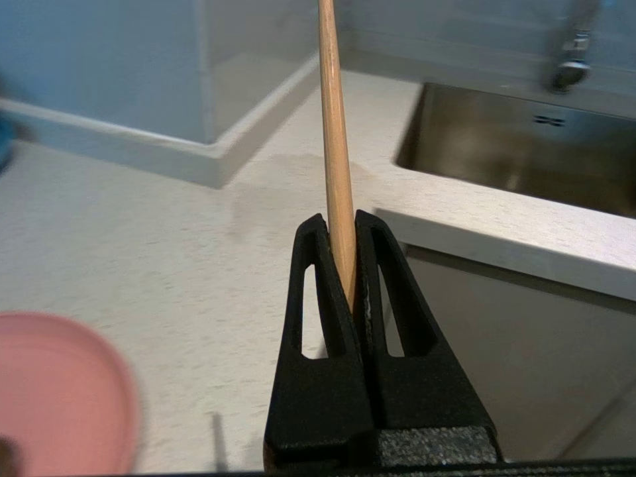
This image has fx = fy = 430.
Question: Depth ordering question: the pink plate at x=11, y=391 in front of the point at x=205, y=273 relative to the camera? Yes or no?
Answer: yes

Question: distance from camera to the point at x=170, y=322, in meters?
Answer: 0.338 m

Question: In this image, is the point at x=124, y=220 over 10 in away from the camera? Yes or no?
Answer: yes

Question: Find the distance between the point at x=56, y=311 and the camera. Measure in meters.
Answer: 0.337 m

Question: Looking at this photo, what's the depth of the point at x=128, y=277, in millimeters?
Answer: 374 mm

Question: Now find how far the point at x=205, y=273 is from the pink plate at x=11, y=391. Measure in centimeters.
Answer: 16.3 cm

